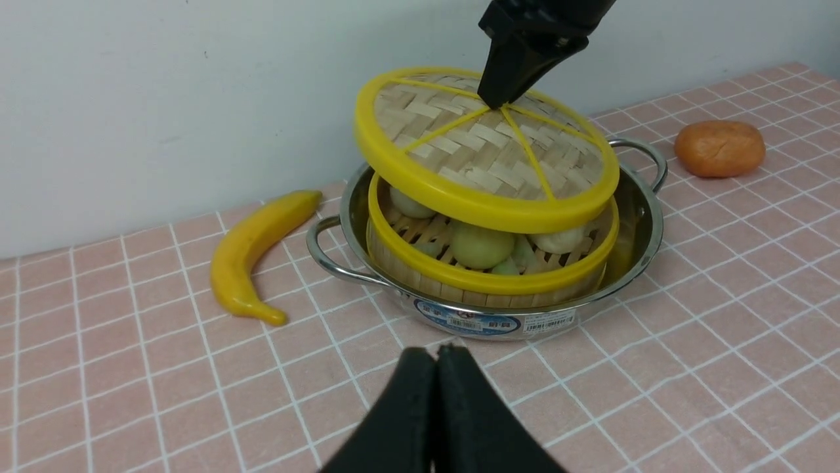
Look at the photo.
The estimated width of the potato near 718,145 is 0.06 m.
Relative to the camera, the potato near 718,145 sits at a depth of 0.63 m.
